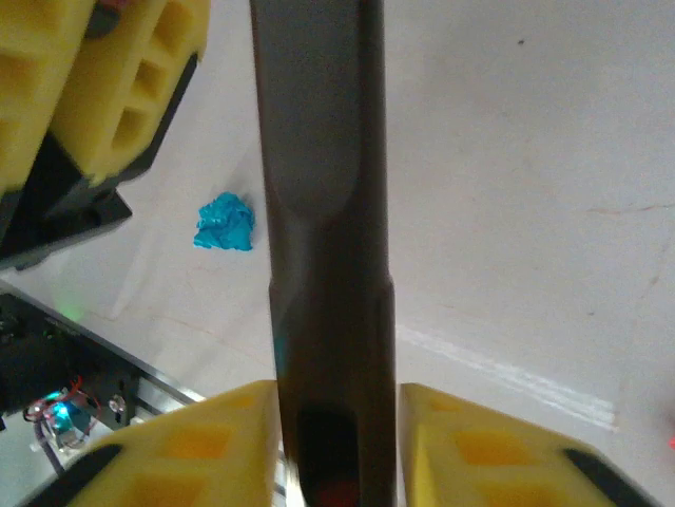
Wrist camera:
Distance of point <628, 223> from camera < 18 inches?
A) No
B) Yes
B

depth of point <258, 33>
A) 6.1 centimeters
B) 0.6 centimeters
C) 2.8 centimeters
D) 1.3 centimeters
A

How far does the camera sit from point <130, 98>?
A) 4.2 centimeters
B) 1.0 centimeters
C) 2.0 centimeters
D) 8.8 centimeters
D

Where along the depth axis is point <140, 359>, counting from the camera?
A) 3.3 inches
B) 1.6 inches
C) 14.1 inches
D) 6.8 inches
C

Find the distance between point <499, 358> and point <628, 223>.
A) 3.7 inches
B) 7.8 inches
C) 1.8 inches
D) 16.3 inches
A

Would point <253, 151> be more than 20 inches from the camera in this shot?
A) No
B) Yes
A

